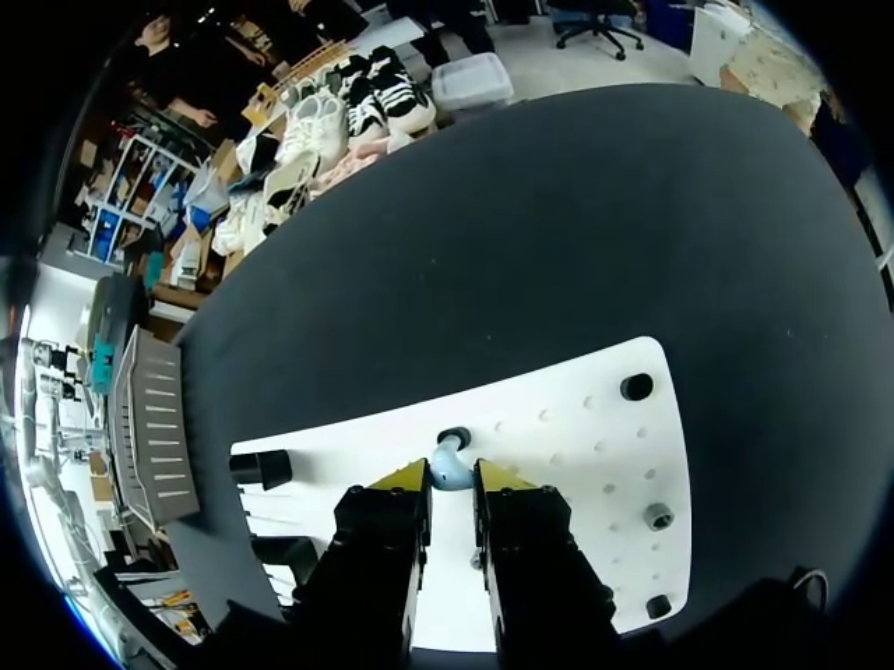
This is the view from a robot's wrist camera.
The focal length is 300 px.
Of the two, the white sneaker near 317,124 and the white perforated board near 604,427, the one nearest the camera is the white perforated board.
